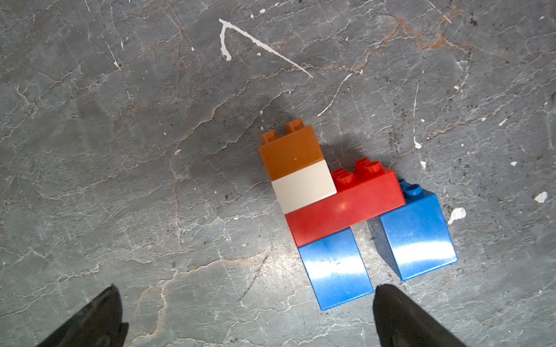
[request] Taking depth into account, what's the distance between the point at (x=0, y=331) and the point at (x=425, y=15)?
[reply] 36.5 centimetres
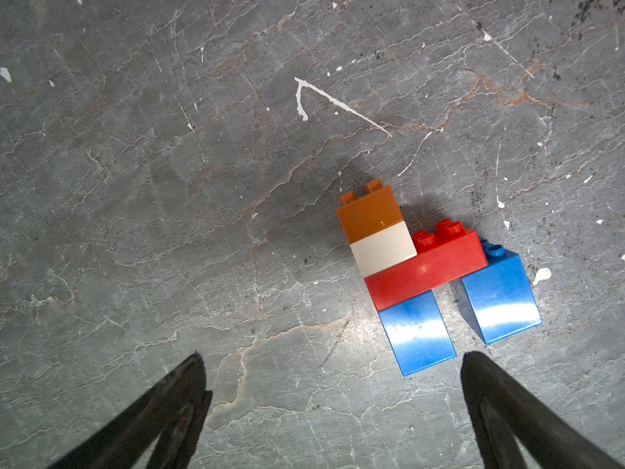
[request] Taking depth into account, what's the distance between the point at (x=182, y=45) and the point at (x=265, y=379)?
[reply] 21.5 centimetres
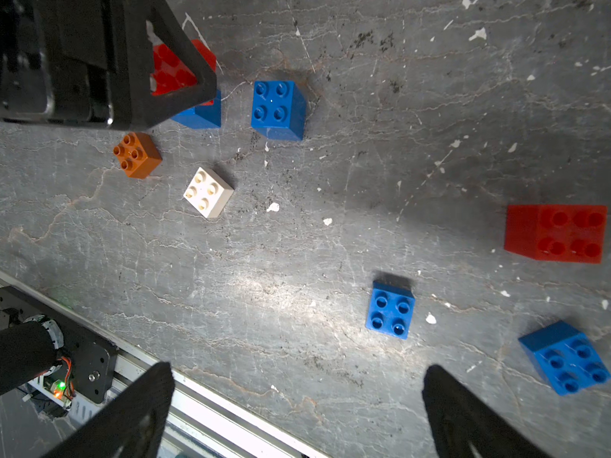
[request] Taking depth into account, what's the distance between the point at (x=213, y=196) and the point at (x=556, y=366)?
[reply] 28.0 centimetres
